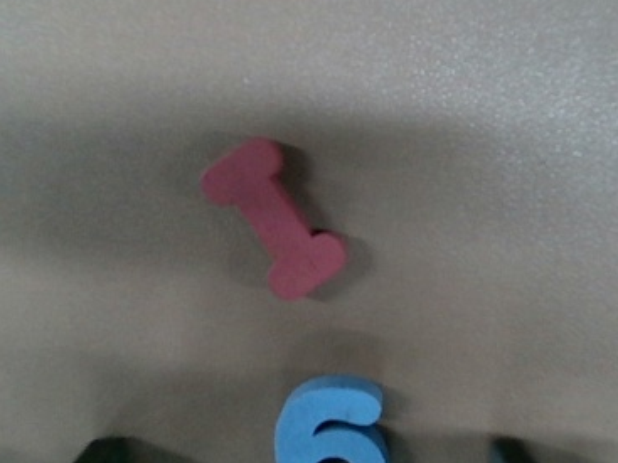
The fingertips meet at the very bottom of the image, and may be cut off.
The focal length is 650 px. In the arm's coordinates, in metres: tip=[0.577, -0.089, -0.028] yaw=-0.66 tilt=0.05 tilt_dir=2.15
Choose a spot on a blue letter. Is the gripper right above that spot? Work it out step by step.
Blue letter: pixel (332, 458)
Where the gripper would land: (309, 450)
Gap right in the image ≈ 0.008 m
Gap up in the image ≈ 0.008 m
Image right, in the arm's axes = (cos(yaw), sin(yaw)) = (cos(-0.66), sin(-0.66)) = (0.790, -0.613)
Image up, in the arm's axes = (-sin(yaw), cos(yaw)) = (0.613, 0.790)
Move = gap right × image right + gap up × image up = 0.008 × (0.790, -0.613) + 0.008 × (0.613, 0.790) = (0.011, 0.001) m
Goal = tip + move = (0.577, -0.089) + (0.011, 0.001) = (0.588, -0.088) m
Distance to move = √(0.011² + 0.001²) = 0.011 m
Lined up (within 0.02 m)? 0.011 < 0.02, so yes
